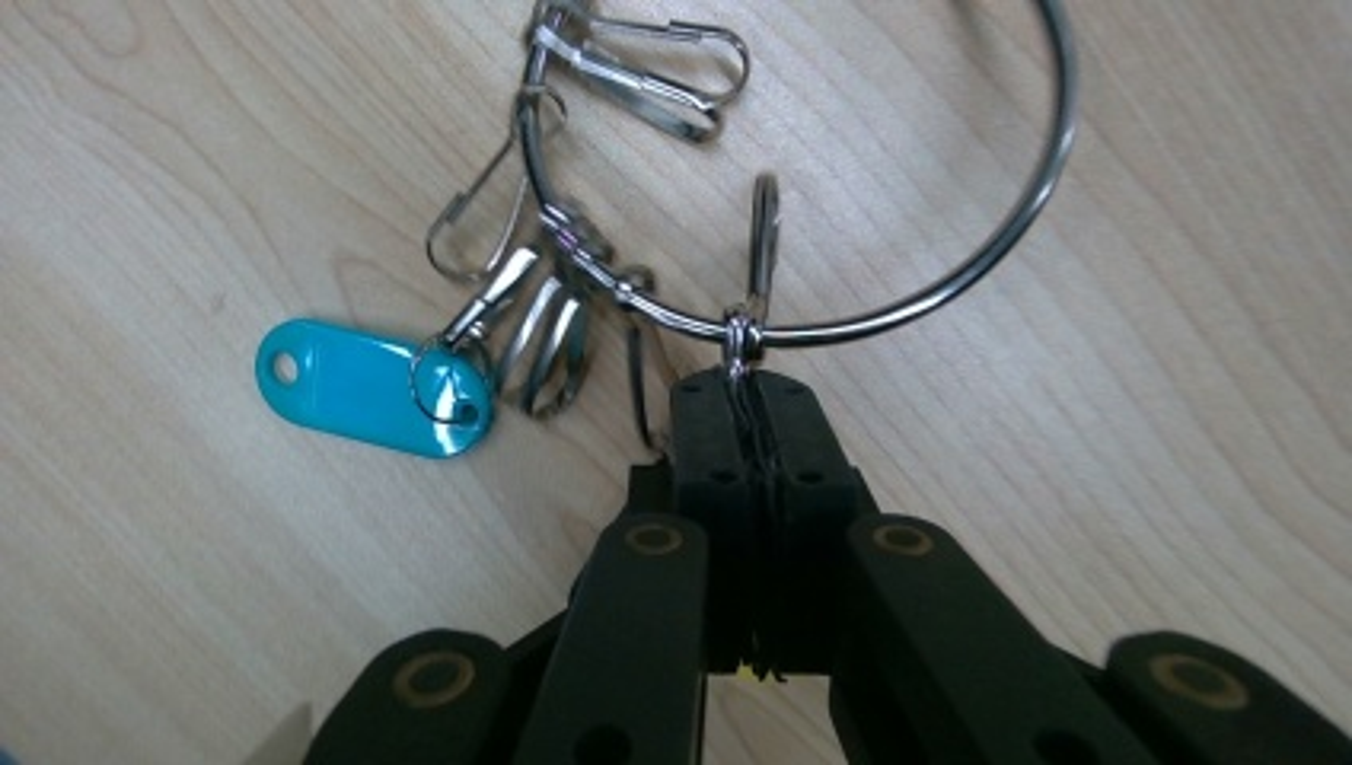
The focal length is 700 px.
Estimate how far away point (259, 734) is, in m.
0.149
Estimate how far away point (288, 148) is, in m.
0.128
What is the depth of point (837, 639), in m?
0.077
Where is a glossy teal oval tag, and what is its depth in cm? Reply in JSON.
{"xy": [330, 371], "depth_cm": 13.0}
